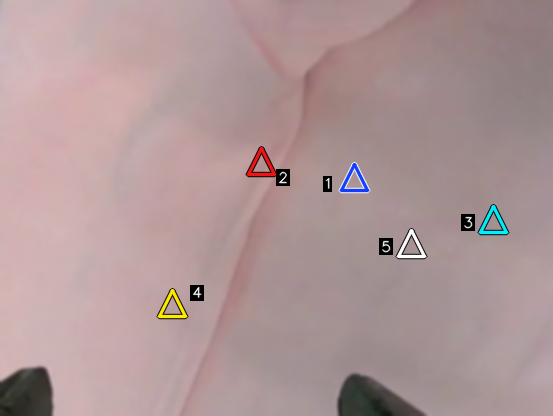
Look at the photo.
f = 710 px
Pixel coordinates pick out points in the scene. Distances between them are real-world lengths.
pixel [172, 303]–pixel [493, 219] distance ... 11.2 cm
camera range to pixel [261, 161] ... 21.8 cm
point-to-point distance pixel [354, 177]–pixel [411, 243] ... 2.4 cm
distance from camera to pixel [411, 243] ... 20.4 cm
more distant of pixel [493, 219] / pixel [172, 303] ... Pixel [172, 303]
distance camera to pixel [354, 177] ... 20.6 cm
